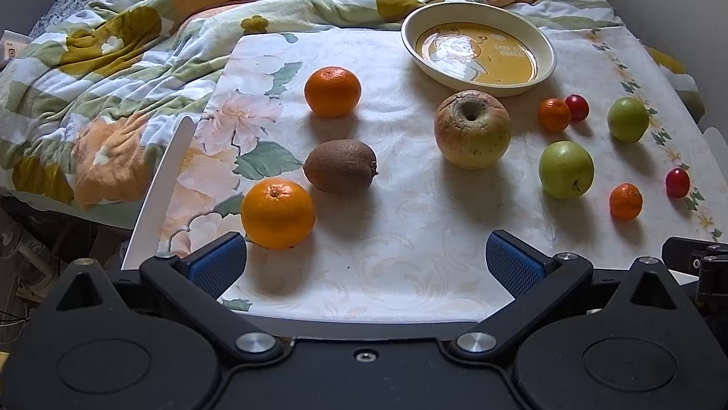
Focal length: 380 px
- the big yellow apple width estimate: 6.8 cm.
- 3D dist the rumpled flowered quilt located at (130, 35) to the floral-clothed table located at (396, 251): 95.0 cm.
- distance the kiwi located at (341, 166) to the big yellow apple located at (472, 130): 11.3 cm.
- larger camera distance the big yellow apple or the rumpled flowered quilt: The rumpled flowered quilt.
